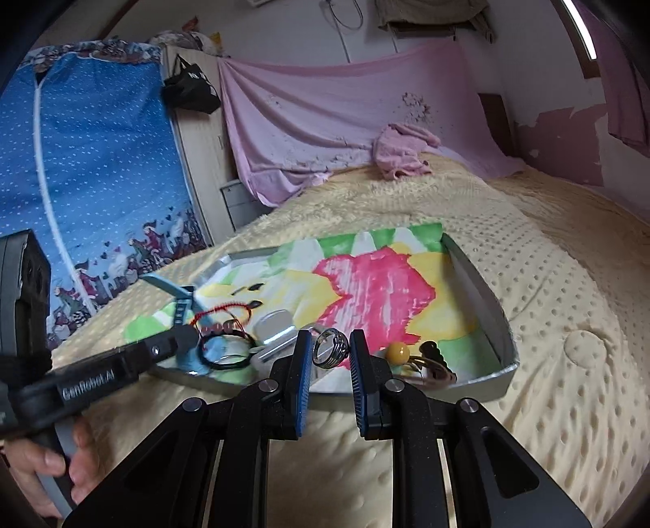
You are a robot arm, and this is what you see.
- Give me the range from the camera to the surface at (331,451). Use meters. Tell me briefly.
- The range from the camera to the surface at (331,451) is 0.122 m.
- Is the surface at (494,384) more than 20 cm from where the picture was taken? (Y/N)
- N
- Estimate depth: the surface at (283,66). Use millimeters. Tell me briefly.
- In this image, the depth of the surface at (283,66) is roughly 1273 mm.
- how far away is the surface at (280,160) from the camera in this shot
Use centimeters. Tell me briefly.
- The surface at (280,160) is at a depth of 127.8 cm.
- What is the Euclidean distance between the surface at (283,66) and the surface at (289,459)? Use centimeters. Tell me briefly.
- The surface at (283,66) and the surface at (289,459) sit about 196.3 cm from each other.
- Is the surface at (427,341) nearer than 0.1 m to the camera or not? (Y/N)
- N
